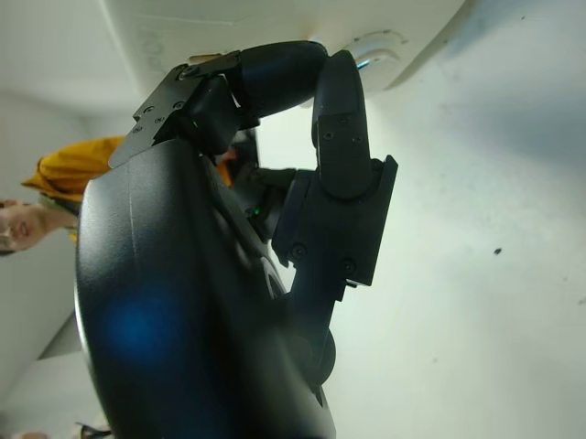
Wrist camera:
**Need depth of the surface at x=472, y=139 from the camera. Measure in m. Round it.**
Depth: 0.17 m.

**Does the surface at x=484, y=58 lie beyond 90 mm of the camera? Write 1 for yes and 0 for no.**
1

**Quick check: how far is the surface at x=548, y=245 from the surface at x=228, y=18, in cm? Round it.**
approx 19 cm

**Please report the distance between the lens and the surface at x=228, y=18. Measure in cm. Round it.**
The camera is 12 cm from the surface at x=228, y=18.

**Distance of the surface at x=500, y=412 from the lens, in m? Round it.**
0.18 m.

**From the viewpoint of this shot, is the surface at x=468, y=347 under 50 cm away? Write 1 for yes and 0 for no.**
1

